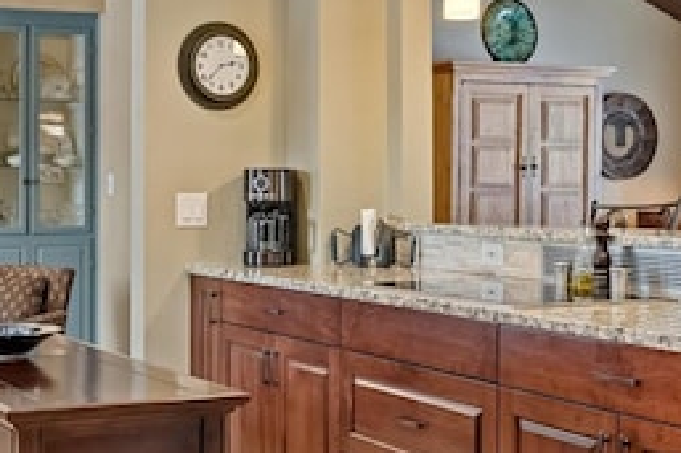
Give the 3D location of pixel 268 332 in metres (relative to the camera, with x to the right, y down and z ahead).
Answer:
(-0.25, 0.37, 4.73)

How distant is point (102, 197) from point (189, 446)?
523 cm

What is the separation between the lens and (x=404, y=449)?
3.97 metres

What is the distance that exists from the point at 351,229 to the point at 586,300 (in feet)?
4.83

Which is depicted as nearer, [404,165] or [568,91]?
[404,165]

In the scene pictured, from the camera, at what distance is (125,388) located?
109 inches

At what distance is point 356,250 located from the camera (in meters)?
5.14

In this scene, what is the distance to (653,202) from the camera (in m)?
9.57

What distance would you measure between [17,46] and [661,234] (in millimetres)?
4793

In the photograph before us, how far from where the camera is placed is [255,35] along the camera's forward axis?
5372mm

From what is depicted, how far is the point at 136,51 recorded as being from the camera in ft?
17.3

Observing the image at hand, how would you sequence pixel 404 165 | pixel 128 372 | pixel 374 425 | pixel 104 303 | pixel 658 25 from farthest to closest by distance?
pixel 658 25 → pixel 104 303 → pixel 404 165 → pixel 374 425 → pixel 128 372

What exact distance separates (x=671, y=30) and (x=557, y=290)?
5.80 meters

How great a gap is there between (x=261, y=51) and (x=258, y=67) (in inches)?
2.6

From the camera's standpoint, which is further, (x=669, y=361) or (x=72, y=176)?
(x=72, y=176)

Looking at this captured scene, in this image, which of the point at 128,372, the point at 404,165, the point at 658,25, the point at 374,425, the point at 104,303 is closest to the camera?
the point at 128,372

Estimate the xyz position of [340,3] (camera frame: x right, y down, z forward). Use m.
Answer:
(0.00, -0.86, 5.22)

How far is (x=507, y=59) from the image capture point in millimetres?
8537

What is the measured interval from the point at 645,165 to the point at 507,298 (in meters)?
5.76

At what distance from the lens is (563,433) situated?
3.37 meters

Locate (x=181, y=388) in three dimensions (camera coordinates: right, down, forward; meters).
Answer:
(-0.33, 0.33, 2.79)

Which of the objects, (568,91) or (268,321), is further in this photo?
(568,91)

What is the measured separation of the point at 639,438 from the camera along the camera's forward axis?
314 centimetres
